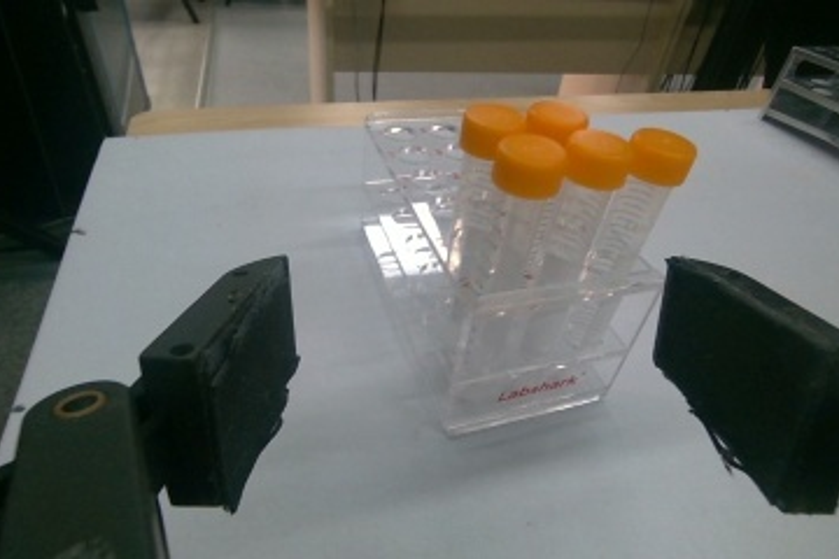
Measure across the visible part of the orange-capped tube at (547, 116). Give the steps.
Actual size ≈ 1.9 cm
Opposite edges: (528, 110), (582, 129)
Size in pixels = sqrt((582 - 528)^2 + (129 - 110)^2) = 57 px
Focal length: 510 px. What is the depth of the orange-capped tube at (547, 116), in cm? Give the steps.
Depth = focal length * actual size / size in pixels = 510 * 1.9 / 57 = 17.0 cm
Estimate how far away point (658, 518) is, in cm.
19.1
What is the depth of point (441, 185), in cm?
23.0
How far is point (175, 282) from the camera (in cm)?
26.5
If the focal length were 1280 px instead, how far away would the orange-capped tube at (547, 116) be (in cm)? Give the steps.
Depth = focal length * actual size / size in pixels = 1280 * 1.9 / 57 = 42.7 cm
